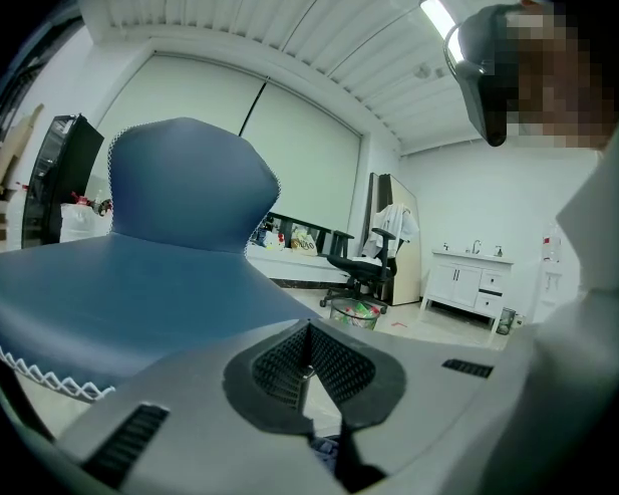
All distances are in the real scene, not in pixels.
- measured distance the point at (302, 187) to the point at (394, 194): 1.31 m
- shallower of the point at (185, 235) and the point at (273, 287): the point at (273, 287)
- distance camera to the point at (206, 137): 0.34 m
